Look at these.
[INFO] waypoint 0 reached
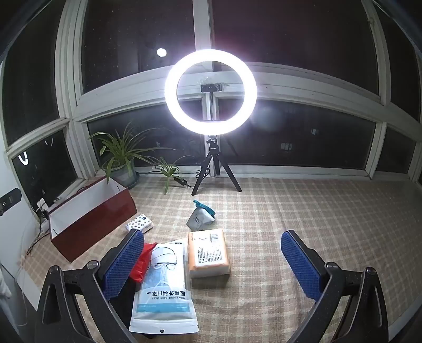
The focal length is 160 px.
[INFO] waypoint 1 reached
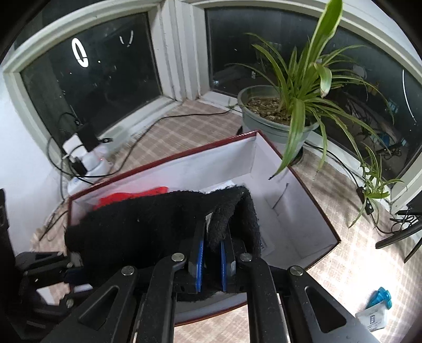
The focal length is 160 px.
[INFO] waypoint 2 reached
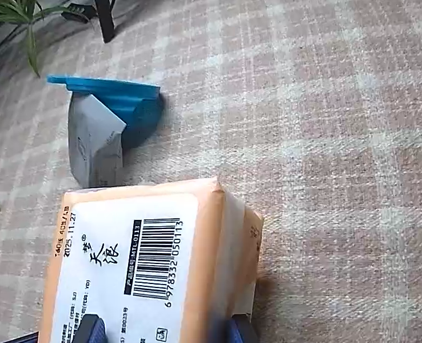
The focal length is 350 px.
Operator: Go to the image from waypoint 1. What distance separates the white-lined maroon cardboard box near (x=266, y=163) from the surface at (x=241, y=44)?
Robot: 32.2 centimeters or so.
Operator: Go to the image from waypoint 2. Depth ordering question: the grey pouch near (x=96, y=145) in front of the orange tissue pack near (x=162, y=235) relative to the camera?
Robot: no
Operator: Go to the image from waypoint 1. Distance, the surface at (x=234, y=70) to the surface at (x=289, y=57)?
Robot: Around 17.0 centimeters.
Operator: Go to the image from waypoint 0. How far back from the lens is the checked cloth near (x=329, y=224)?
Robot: Somewhere near 39.5 centimeters.
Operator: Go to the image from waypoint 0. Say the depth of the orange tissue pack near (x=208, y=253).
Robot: Close to 32.2 centimeters.
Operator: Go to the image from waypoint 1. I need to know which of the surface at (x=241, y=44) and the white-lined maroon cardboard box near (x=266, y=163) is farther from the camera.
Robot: The surface at (x=241, y=44), I'd say.
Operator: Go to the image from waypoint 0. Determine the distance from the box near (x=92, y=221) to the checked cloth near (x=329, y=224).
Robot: Estimated: 70.6 centimeters.
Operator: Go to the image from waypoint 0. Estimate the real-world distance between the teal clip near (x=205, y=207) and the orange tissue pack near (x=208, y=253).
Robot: Estimated: 14.4 centimeters.
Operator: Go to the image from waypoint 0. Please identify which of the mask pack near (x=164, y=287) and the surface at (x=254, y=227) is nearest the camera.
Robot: That's the mask pack near (x=164, y=287).
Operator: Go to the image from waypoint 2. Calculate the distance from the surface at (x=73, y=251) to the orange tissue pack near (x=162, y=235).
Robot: Straight line: 4.4 centimeters.
